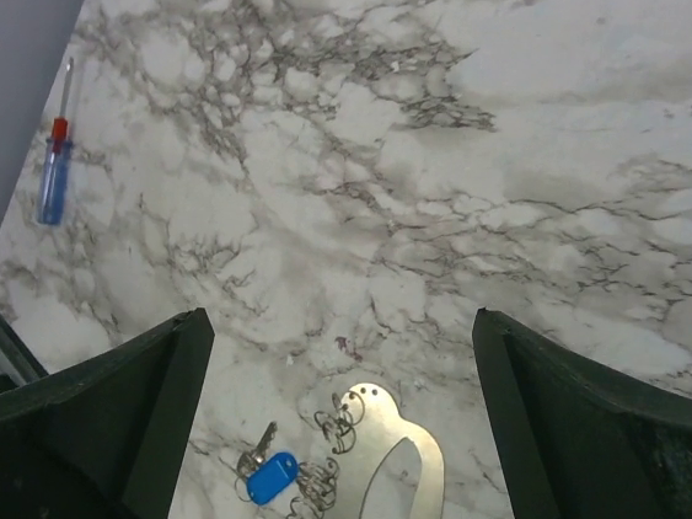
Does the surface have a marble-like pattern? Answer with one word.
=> Yes
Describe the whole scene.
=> A white and grey marbled surface is seen from above, between two dark gripper fingers. A screwdriver with a clear blue and red handle lies at the upper left. Near the bottom are a key with a blue tag, some thin wire rings and a flat, pale metal piece with a curved cut-out.
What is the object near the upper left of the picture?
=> A screwdriver
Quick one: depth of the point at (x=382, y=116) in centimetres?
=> 33.8
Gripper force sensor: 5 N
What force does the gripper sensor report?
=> 5 N
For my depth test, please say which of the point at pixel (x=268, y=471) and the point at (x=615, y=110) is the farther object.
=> point at pixel (x=268, y=471)
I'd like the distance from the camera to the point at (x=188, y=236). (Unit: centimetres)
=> 42.7
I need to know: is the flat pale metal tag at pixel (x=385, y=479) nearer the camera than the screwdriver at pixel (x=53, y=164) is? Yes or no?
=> yes
